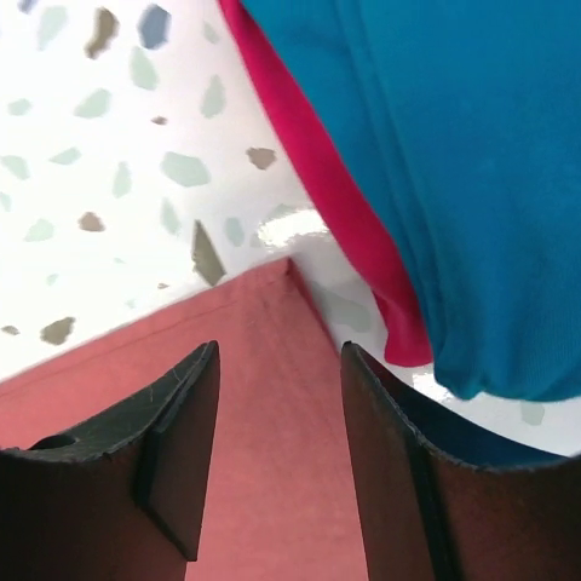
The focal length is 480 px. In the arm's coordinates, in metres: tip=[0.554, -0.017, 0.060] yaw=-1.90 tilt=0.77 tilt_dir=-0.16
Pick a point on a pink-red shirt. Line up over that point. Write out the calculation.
Pink-red shirt: pixel (339, 193)
Going straight down, the gripper lands at: (298, 329)
Error right in the image ≈ 0.017 m
Error up in the image ≈ 0.051 m
Image right, in the arm's axes = (cos(yaw), sin(yaw)) = (cos(-1.90), sin(-1.90)) = (-0.323, -0.946)
Image up, in the arm's axes = (-sin(yaw), cos(yaw)) = (0.946, -0.323)
Move = error right × image right + error up × image up = 0.017 × (-0.323, -0.946) + 0.051 × (0.946, -0.323) = (0.043, -0.033) m
Goal = tip + move = (0.554, -0.017) + (0.043, -0.033) = (0.597, -0.050) m
Distance to move = √(0.043² + (-0.033)²) = 0.054 m
Lined up to begin with (within 0.02 m)? 0.054 ≥ 0.02, so no
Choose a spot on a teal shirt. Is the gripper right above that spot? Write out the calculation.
Teal shirt: pixel (493, 159)
Going straight down, the gripper lands at: (298, 329)
Error right in the image ≈ 0.052 m
Error up in the image ≈ 0.054 m
Image right, in the arm's axes = (cos(yaw), sin(yaw)) = (cos(-1.90), sin(-1.90)) = (-0.323, -0.946)
Image up, in the arm's axes = (-sin(yaw), cos(yaw)) = (0.946, -0.323)
Move = error right × image right + error up × image up = 0.052 × (-0.323, -0.946) + 0.054 × (0.946, -0.323) = (0.034, -0.067) m
Goal = tip + move = (0.554, -0.017) + (0.034, -0.067) = (0.588, -0.084) m
Distance to move = √(0.034² + (-0.067)²) = 0.075 m
Lined up (within 0.02 m)? 0.075 ≥ 0.02, so no
